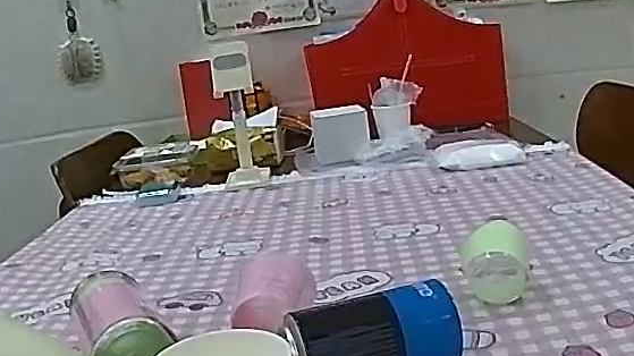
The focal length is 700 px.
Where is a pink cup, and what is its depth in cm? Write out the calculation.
Pixel: (277, 284)
Opposite edges: (238, 288), (314, 297)
Apparent size = sqrt((314 - 238)**2 + (297 - 288)**2) = 77 px
Physical size ~ 6.2 cm
Depth = focal length * physical size / apparent size = 700 * 6.2 / 77 = 56.4 cm
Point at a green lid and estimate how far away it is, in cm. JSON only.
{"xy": [126, 350], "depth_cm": 48.0}
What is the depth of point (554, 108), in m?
1.528
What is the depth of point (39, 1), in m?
1.687
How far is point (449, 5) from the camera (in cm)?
152.1
